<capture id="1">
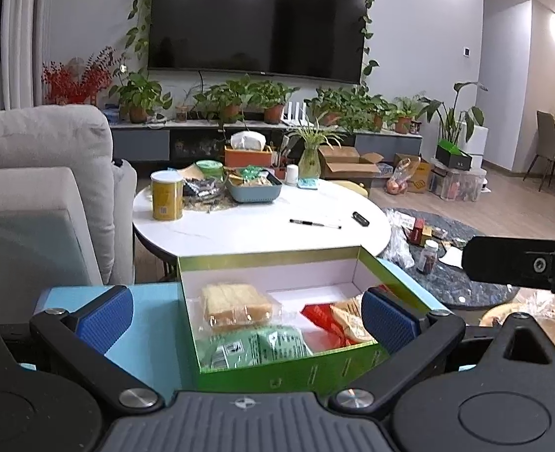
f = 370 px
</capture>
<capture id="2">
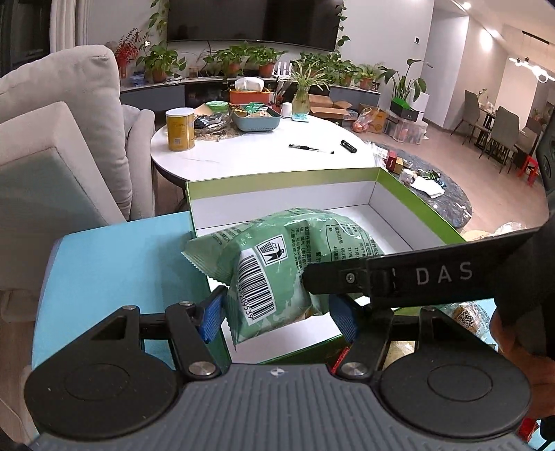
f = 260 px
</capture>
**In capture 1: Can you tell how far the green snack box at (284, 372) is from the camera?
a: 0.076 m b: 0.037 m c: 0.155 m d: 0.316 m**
d

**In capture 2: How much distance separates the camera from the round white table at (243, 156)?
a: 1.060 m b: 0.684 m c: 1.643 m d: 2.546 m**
b

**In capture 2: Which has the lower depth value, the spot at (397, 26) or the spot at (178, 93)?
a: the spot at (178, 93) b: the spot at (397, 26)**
a

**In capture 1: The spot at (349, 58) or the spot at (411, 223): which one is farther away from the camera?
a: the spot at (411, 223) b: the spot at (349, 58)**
b

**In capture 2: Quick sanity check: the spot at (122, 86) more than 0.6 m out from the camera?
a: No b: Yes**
b

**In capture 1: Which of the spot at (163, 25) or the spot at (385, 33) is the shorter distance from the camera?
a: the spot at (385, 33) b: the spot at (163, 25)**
b

